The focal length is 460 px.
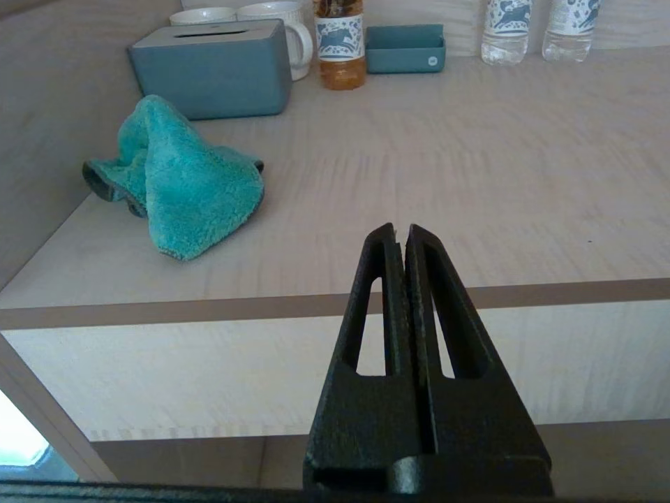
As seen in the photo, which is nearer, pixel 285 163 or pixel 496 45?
pixel 285 163

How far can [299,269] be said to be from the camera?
0.328 metres

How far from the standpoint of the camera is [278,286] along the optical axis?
31.7 centimetres

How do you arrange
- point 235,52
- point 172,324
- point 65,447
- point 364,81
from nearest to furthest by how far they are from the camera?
1. point 172,324
2. point 65,447
3. point 235,52
4. point 364,81

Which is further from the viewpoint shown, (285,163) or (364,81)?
(364,81)

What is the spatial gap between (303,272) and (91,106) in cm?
28.7

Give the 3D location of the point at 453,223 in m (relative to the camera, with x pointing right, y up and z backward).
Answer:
(0.093, 0.021, -0.350)

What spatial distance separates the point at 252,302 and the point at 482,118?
34.5 centimetres

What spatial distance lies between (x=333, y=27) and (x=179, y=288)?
397 millimetres

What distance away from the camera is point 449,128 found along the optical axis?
1.603 ft

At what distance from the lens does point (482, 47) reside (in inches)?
26.14

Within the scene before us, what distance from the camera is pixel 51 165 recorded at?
393 mm

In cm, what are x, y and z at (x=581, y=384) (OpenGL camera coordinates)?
(19.1, -10.3, -34.0)

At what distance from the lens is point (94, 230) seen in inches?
15.47

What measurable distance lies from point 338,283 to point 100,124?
311 millimetres

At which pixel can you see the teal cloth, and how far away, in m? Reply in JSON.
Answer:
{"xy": [181, 181], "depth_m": 0.357}

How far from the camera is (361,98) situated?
0.578 metres

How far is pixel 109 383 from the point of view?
36.6 centimetres
